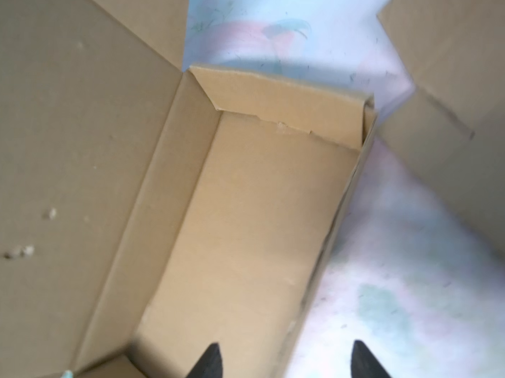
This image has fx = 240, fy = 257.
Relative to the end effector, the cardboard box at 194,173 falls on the left.
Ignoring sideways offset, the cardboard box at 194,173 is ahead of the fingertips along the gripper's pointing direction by 184 millimetres.
